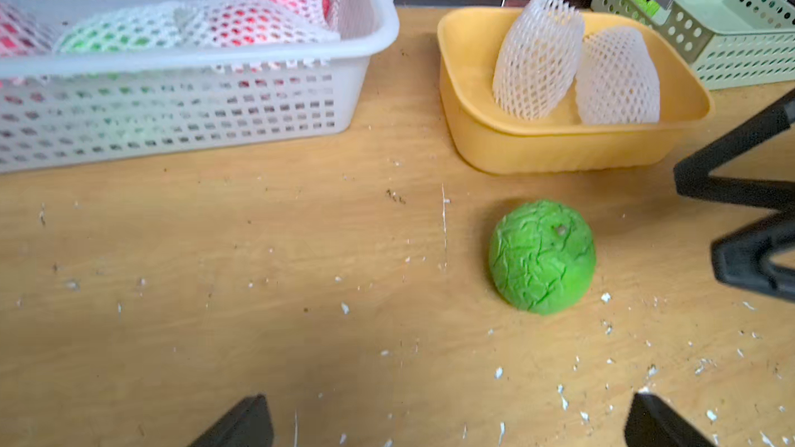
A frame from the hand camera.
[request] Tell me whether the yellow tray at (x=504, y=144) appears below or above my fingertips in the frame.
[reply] The yellow tray at (x=504, y=144) appears above the fingertips in the frame.
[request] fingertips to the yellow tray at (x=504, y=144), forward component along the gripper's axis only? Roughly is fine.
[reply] I'd say 22 centimeters.
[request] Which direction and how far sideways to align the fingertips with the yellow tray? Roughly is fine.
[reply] It's 5 centimeters right.
